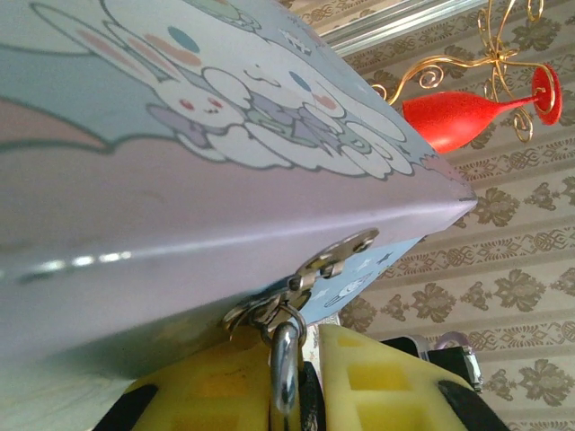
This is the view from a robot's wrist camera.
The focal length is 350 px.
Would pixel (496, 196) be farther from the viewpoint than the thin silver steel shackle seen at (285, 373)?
yes
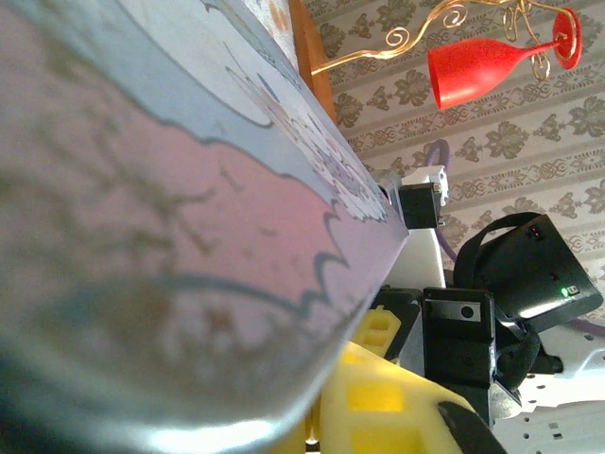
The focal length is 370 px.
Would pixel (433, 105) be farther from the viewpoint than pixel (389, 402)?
yes
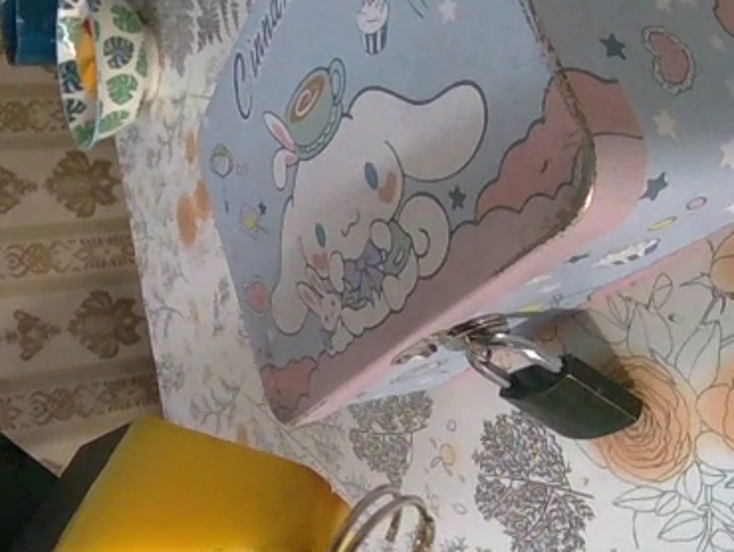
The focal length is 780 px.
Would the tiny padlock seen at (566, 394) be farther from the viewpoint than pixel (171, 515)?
yes
